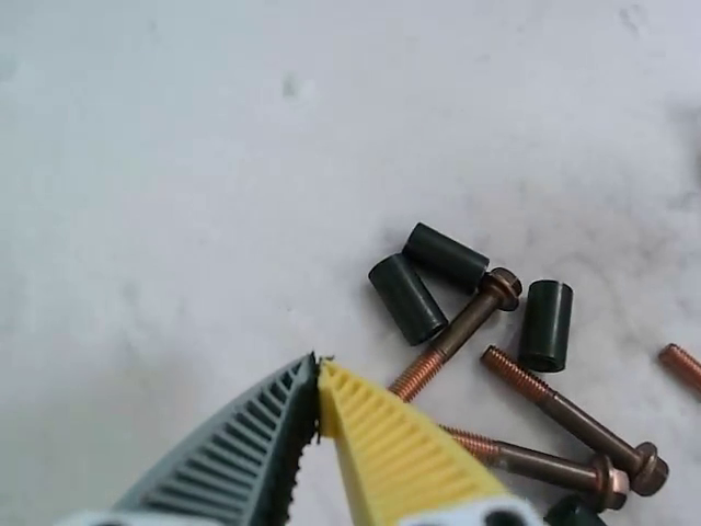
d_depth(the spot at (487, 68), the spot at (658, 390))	59 mm
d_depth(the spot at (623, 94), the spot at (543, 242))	34 mm
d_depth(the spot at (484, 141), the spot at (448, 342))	44 mm
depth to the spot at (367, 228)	213 mm
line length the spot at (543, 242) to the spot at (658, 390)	72 mm
